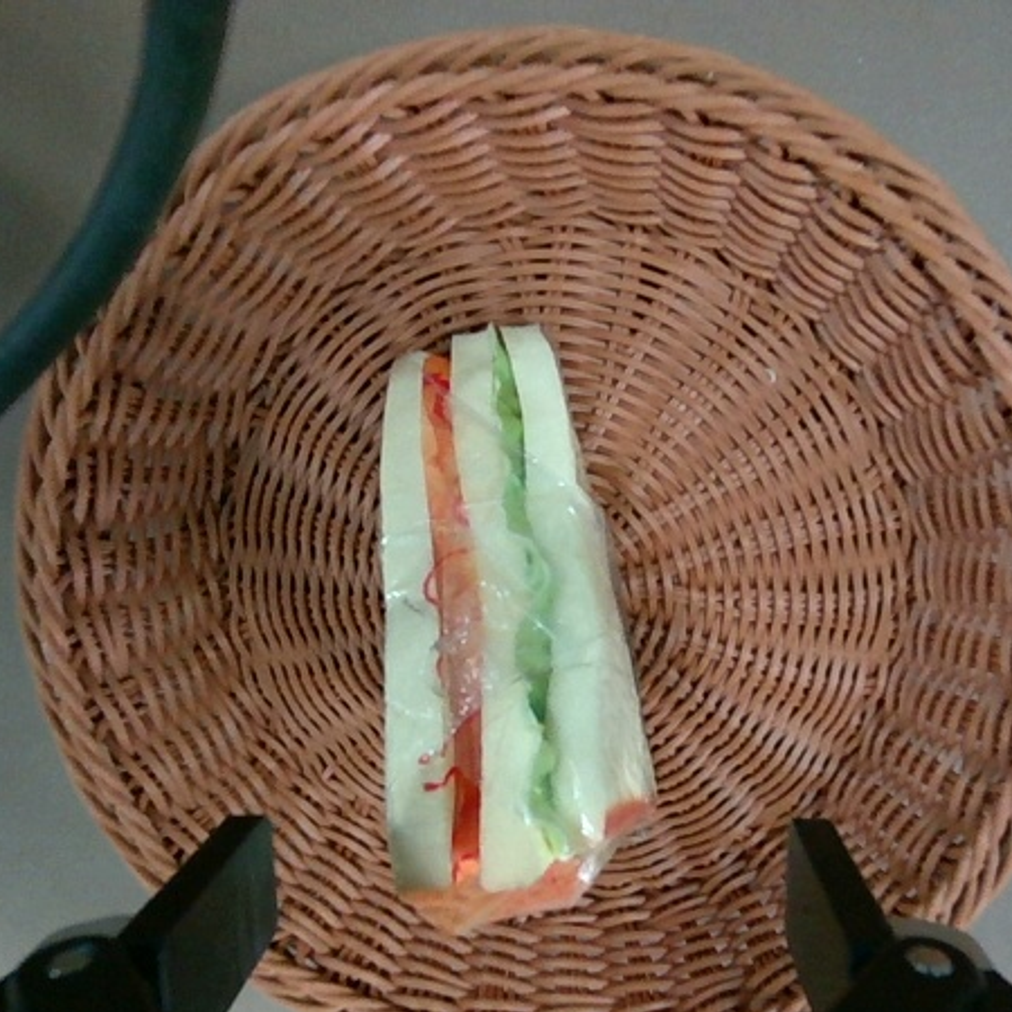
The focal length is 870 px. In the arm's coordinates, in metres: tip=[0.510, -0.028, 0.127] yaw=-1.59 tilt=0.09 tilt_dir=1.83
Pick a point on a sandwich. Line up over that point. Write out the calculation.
Sandwich: at (495, 642)
Going straight down, the gripper lands at: (539, 822)
Offset right in the image ~ -0.013 m
Offset up in the image ~ 0.028 m
Image right, in the arm's axes = (cos(yaw), sin(yaw)) = (cos(-1.59), sin(-1.59)) = (-0.019, -1.000)
Image up, in the arm's axes = (-sin(yaw), cos(yaw)) = (1.000, -0.019)
Move = offset right * image right + offset up * image up = -0.013 * (-0.019, -1.000) + 0.028 * (1.000, -0.019) = (0.028, 0.012) m
Target = tip + move = (0.510, -0.028) + (0.028, 0.012) = (0.538, -0.016) m
Distance to move = sqrt(0.028**2 + 0.012**2) = 0.030 m
Lined up before the move (within 0.02 m)? 0.030 >= 0.02, so no
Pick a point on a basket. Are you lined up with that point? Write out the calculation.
Basket: at (889, 473)
Going straight down, the gripper lands at: (539, 822)
Offset right in the image ~ 0.089 m
Offset up in the image ~ 0.055 m
Image right, in the arm's axes = (cos(yaw), sin(yaw)) = (cos(-1.59), sin(-1.59)) = (-0.019, -1.000)
Image up, in the arm's axes = (-sin(yaw), cos(yaw)) = (1.000, -0.019)
Move = offset right * image right + offset up * image up = 0.089 * (-0.019, -1.000) + 0.055 * (1.000, -0.019) = (0.053, -0.090) m
Target = tip + move = (0.510, -0.028) + (0.053, -0.090) = (0.563, -0.118) m
Distance to move = sqrt(0.053**2 + (-0.090)**2) = 0.104 m
Lined up (within 0.02 m)? 0.104 >= 0.02, so no
